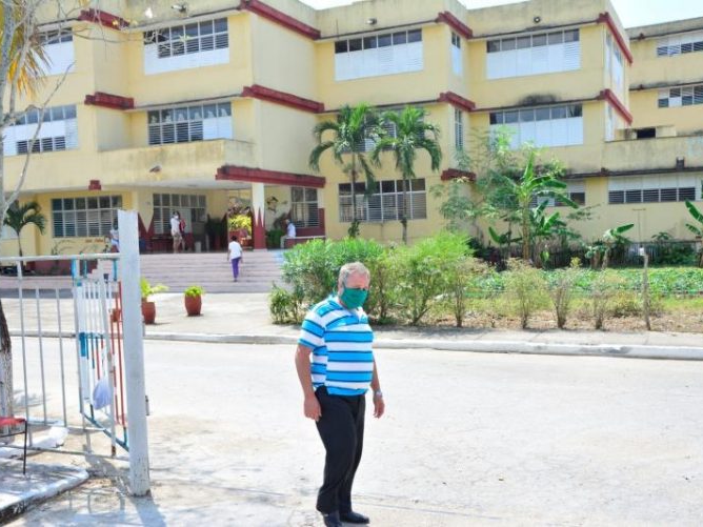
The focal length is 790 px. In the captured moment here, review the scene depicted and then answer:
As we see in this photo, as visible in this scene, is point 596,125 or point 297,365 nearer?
point 297,365

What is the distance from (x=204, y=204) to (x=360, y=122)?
411 inches

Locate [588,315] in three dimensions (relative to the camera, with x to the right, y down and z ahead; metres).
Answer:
(4.27, 0.93, 14.22)

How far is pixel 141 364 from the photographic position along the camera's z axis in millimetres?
5662

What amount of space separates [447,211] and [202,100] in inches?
411

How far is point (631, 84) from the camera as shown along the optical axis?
4044 cm

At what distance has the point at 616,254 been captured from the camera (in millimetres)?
28861

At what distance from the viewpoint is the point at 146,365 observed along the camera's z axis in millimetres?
11970

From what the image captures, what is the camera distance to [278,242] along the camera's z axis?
3220 centimetres

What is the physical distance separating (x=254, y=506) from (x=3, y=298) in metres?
23.9

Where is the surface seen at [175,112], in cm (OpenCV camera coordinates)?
(-711, -612, 3157)

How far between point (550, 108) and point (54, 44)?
2036 cm

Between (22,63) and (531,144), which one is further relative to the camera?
(531,144)

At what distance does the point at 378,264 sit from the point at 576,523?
384 inches

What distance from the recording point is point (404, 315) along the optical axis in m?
15.1

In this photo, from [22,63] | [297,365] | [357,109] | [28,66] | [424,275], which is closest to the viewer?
[297,365]

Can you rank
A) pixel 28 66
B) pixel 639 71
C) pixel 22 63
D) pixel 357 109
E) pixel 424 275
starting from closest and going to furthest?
1. pixel 22 63
2. pixel 28 66
3. pixel 424 275
4. pixel 357 109
5. pixel 639 71

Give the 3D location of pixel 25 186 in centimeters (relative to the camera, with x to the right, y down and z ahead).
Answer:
(-1344, -317, 3218)

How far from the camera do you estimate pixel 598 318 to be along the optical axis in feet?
44.6

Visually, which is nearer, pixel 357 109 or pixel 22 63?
pixel 22 63

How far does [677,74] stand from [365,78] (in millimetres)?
17112

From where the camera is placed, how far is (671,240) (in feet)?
97.0

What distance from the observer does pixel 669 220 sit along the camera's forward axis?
99.6 ft
